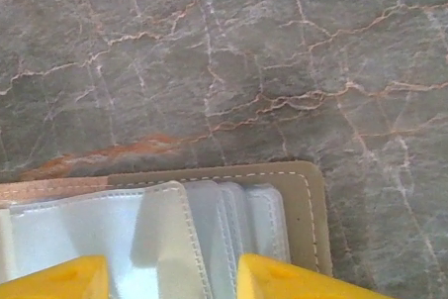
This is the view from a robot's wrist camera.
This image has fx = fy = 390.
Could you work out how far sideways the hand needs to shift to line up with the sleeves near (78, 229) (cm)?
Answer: 2.7 cm left
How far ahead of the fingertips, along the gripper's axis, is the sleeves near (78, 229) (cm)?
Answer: around 1.7 cm
